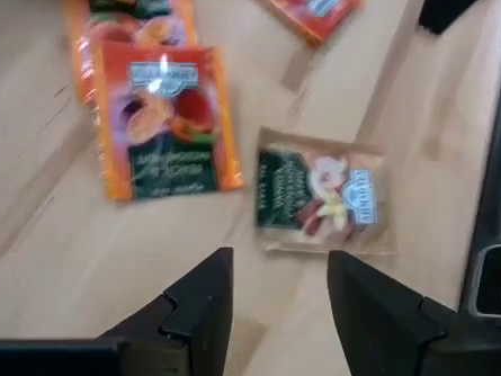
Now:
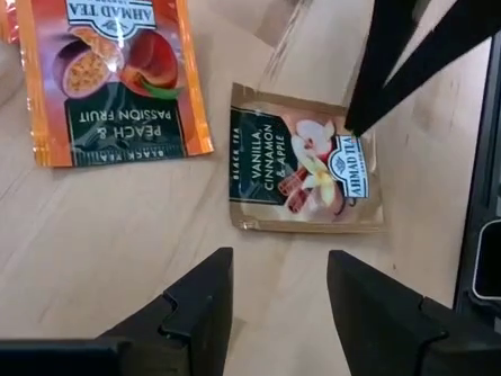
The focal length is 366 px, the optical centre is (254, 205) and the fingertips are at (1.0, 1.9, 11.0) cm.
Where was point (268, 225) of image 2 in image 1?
[288, 246]
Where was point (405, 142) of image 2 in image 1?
[414, 173]
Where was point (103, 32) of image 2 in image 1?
[157, 90]
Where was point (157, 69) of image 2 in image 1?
[198, 118]
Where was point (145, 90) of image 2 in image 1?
[189, 136]
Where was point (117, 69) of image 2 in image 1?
[167, 120]
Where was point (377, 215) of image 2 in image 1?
[384, 238]
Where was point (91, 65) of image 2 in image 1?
[147, 118]
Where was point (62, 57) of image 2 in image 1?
[126, 113]
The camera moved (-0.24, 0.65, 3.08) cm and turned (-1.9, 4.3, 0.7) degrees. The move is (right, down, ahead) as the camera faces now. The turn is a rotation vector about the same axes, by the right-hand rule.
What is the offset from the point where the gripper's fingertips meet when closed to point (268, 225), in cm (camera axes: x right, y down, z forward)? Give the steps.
Match in image 1: (288, 246)
Lens distortion: small
Corrected for the turn = (288, 246) rotated by (1.9, -4.3, -0.7) degrees = (261, 233)
Disparity in y = 233 - 225 = 8 px, too small to triangulate
Estimated depth: about 15.8 cm
Right of the camera = (x - centre x) * depth / focal length = (268 - 254) * 15.8 / 366 = 0.6 cm
Down from the camera = (y - centre y) * depth / focal length = (225 - 205) * 15.8 / 366 = 0.9 cm
Offset = (right, down, depth) - fingertips = (0.6, 0.9, 15.8) - (1.0, 1.9, 11.0) = (-0.4, -1.0, 4.8) cm
Between the fingers? no
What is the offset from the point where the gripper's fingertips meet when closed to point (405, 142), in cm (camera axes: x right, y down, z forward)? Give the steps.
Match in image 1: (414, 173)
Lens distortion: small
Corrected for the turn = (414, 173) rotated by (1.9, -4.3, -0.7) degrees = (382, 160)
Disparity in x = 382 - 405 = -23 px
Pixels from centre = 382 - 254 = 128 px
Depth = (focal length * move right - pixels from centre * move ahead) / disparity = (366 * (-0.24) - 128 * 3.08) / (-23) = (-87.84 - 394.24) / (-23) = -482.08 / (-23) = 21.0 cm
Right of the camera = (x - centre x) * depth / focal length = (405 - 254) * 21.0 / 366 = 8.7 cm
Down from the camera = (y - centre y) * depth / focal length = (142 - 205) * 21.0 / 366 = -3.6 cm
Offset = (right, down, depth) - fingertips = (8.7, -3.6, 21.0) - (1.0, 1.9, 11.0) = (7.7, -5.5, 10.0) cm
Between the fingers? no
